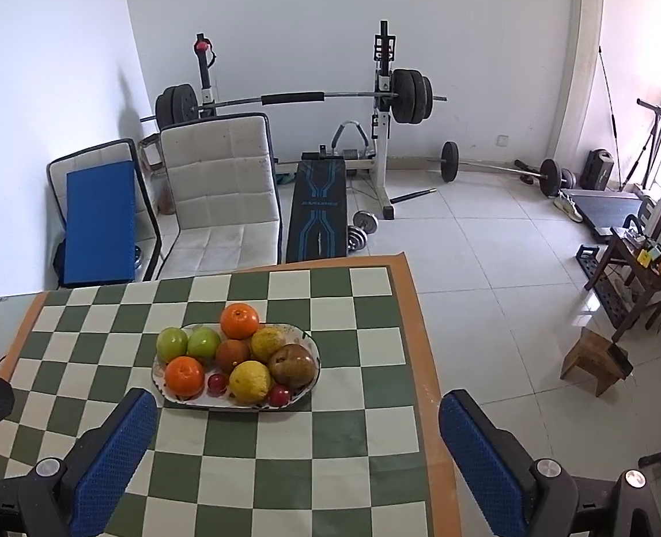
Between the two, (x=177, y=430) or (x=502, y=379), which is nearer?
(x=177, y=430)

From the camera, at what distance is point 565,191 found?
88.47 inches

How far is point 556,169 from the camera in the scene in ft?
7.029

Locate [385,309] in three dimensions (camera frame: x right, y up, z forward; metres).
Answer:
(0.099, -0.073, 0.633)

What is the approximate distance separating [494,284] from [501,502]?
1791 millimetres

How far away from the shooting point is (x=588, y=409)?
1.146m

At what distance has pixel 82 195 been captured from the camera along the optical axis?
3.402ft

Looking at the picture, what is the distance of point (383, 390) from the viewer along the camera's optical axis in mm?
519

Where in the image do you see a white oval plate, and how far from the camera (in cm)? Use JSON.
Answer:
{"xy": [196, 400], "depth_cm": 48.2}

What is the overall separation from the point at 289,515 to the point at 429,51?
2389 mm

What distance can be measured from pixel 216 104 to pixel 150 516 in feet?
6.312

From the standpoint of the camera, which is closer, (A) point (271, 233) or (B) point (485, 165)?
(A) point (271, 233)

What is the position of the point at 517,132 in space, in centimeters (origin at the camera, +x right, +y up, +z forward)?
(144.2, 104.7, 230.3)

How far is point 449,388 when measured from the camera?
50.02 inches

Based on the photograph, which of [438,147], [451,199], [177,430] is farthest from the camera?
[438,147]

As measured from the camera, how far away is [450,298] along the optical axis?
5.275ft

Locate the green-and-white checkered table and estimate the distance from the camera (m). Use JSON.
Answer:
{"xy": [288, 477], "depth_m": 0.420}

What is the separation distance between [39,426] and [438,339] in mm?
1408

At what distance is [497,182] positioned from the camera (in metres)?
2.431
